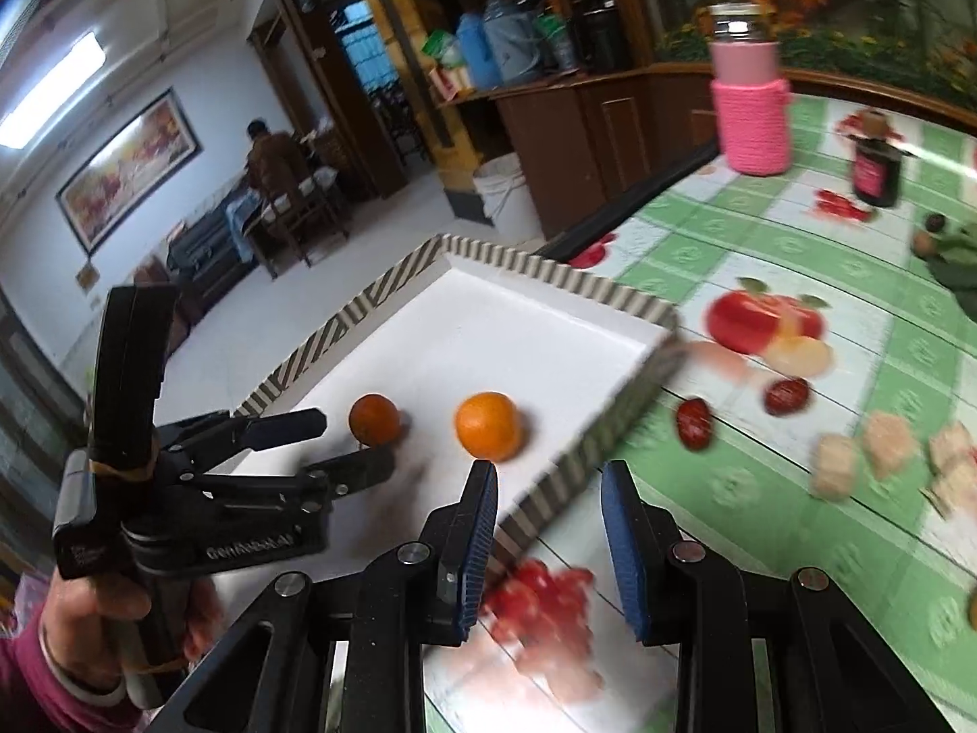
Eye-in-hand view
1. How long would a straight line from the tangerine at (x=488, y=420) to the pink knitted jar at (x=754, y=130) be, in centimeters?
Approximately 37.5 cm
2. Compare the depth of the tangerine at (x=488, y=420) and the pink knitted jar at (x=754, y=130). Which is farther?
The pink knitted jar
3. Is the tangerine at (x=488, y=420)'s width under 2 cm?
No
